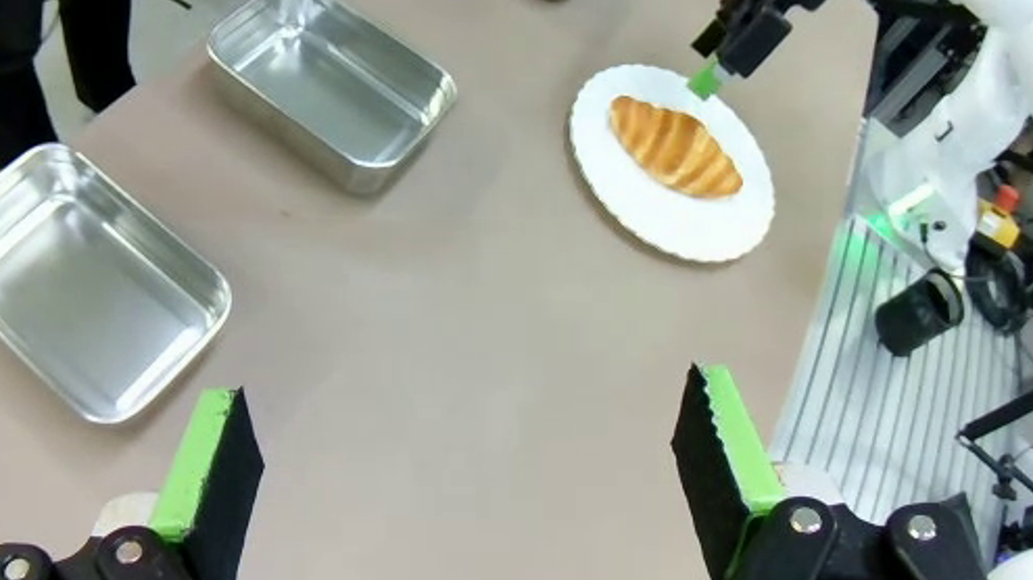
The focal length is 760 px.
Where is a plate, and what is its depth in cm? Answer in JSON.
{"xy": [693, 228], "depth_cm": 65.7}
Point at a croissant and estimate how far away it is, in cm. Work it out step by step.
Position in the image: (670, 145)
Edge pixels: (624, 97), (723, 196)
Size in pixels = sqrt((723 - 624)^2 + (196 - 97)^2) = 140 px
Actual size ≈ 13.5 cm
Distance from the camera = focal length * actual size / size in pixels = 760 * 13.5 / 140 = 73.3 cm
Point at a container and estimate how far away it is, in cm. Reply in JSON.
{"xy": [322, 80], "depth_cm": 64.3}
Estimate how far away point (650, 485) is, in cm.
52.7
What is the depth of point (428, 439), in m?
0.505
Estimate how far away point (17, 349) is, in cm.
41.1
